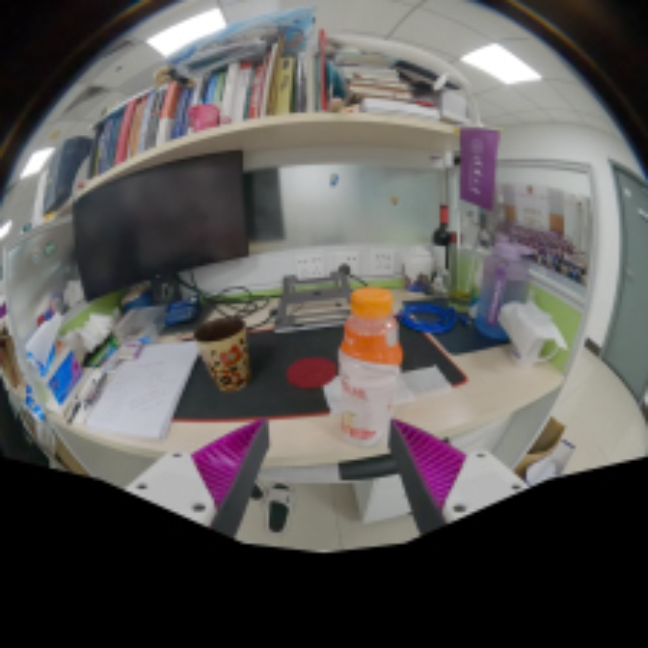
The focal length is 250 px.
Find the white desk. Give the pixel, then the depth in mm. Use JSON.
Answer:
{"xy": [206, 435], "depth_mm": 308}

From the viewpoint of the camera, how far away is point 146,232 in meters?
0.516

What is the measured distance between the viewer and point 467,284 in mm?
627

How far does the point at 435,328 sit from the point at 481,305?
0.131m

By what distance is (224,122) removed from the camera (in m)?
0.424

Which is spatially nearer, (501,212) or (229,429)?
(229,429)

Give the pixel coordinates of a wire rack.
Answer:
(313, 296)

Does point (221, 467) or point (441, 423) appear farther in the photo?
point (441, 423)

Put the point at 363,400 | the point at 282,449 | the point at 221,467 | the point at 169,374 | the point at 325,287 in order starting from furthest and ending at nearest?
the point at 325,287
the point at 169,374
the point at 282,449
the point at 363,400
the point at 221,467

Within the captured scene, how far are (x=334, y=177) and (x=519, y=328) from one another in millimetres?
634

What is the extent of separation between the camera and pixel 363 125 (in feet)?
1.507

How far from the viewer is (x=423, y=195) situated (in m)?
0.725

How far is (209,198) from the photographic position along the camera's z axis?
554mm

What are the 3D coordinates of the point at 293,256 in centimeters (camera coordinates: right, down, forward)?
(-9.7, -20.3, 74.9)

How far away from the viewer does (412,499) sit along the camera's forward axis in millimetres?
83

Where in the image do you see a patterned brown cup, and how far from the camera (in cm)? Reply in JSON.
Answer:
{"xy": [224, 354], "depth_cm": 35.6}

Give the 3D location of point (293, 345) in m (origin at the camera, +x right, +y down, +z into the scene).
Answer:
(-0.066, 0.047, 0.514)

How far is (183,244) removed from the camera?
0.574m

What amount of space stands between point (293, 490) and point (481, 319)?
1069mm

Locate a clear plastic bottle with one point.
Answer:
(368, 371)

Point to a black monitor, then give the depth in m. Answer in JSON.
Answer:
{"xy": [160, 221], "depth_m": 0.521}

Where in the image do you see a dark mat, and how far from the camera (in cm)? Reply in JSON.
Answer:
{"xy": [270, 374], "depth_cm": 43.3}

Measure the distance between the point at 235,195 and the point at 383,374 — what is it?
0.596 meters
